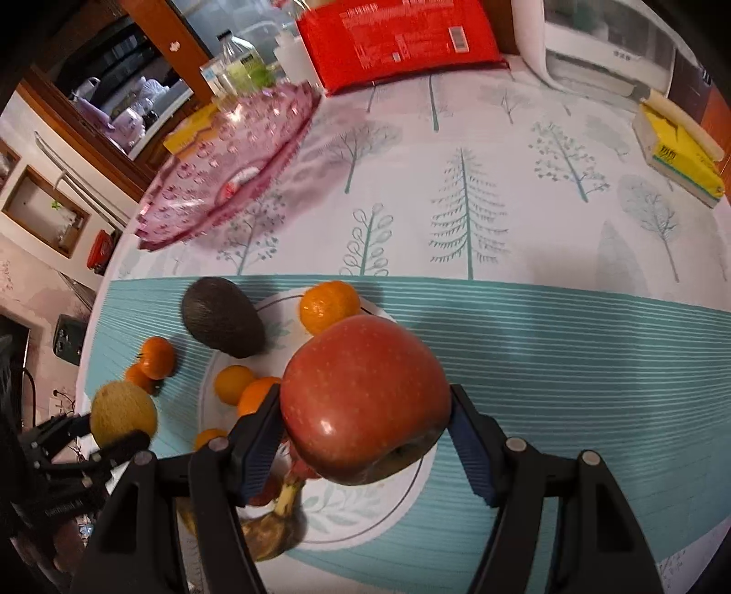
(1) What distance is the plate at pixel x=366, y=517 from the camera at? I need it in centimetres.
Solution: 14.9cm.
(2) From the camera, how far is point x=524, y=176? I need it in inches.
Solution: 7.9in.
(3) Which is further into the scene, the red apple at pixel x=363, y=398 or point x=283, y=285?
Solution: Point x=283, y=285.
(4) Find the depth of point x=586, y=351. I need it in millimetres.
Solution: 143mm.
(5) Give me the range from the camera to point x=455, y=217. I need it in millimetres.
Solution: 205mm.
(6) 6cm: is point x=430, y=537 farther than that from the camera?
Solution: Yes.
